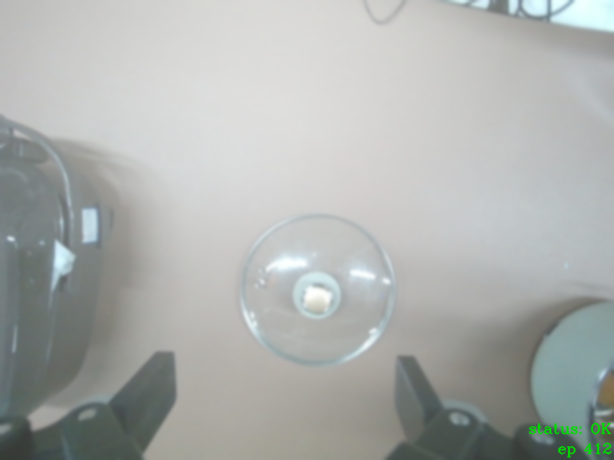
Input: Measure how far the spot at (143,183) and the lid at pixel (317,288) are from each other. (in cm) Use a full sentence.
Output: Measured in 3D, the distance from the spot at (143,183) to the lid at pixel (317,288) is 31.1 centimetres.
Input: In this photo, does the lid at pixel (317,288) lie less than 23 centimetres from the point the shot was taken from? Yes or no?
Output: no
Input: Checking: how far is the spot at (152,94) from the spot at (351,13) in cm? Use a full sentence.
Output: The direct distance between the spot at (152,94) and the spot at (351,13) works out to 32.7 centimetres.
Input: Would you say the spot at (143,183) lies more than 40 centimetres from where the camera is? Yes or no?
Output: yes
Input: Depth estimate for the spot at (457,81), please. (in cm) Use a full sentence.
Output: In camera coordinates, the spot at (457,81) has a depth of 57.4 centimetres.
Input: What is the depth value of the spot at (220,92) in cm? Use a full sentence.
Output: Looking through the camera, the spot at (220,92) is about 57.1 centimetres away.
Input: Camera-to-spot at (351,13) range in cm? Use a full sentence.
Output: The camera sees the spot at (351,13) at a depth of 56.8 centimetres.
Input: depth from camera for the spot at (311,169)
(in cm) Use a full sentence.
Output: Seen from the camera, the spot at (311,169) lies at a depth of 57.8 centimetres.
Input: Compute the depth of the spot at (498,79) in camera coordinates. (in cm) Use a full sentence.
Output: From the lens, the spot at (498,79) is about 57.5 centimetres away.
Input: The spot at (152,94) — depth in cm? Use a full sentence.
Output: The spot at (152,94) is at a depth of 56.9 centimetres.
